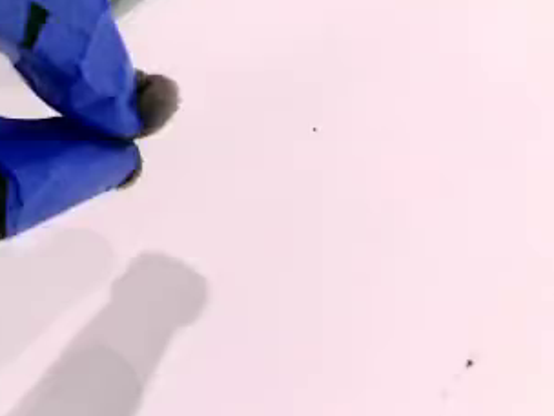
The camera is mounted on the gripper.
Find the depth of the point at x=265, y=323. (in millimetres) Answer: The point at x=265, y=323 sits about 144 mm away.
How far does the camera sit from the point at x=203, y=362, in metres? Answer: I'd say 0.143 m.
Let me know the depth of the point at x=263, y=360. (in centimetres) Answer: 13.9 cm.
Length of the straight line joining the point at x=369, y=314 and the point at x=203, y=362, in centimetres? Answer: I get 3.2 cm.
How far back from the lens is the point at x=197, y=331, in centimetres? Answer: 14.8 cm, roughly.
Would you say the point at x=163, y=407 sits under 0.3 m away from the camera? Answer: Yes.
